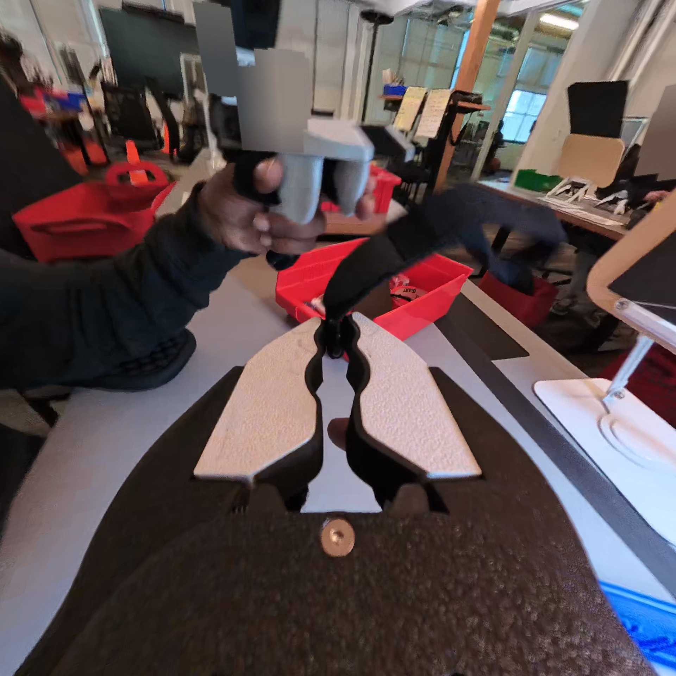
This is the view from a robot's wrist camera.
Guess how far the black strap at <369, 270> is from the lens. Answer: ~0.109 meters.
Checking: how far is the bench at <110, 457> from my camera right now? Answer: ~0.296 meters.
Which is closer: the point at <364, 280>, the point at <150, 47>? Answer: The point at <364, 280>.
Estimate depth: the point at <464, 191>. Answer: ~0.091 meters.
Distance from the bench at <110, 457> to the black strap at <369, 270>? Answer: ~0.347 meters.
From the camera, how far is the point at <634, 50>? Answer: ~3.459 meters.
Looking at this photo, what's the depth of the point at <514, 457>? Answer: ~0.066 meters.
